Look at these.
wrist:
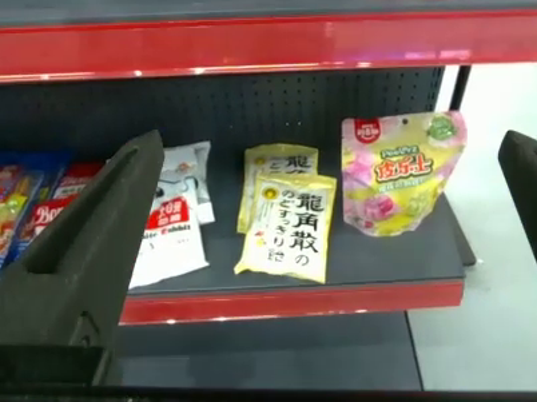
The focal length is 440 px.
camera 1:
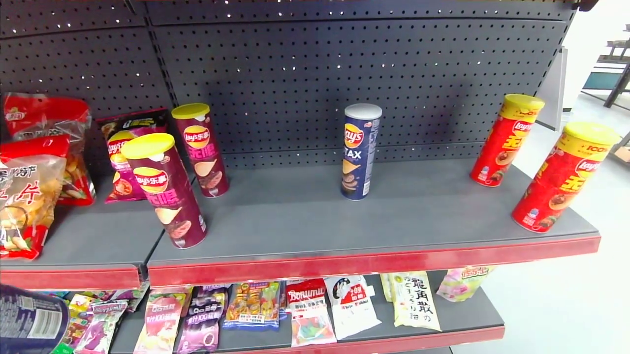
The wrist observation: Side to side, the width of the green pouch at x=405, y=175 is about sixteen centimetres.
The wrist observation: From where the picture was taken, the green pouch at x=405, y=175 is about sixty-two centimetres away.
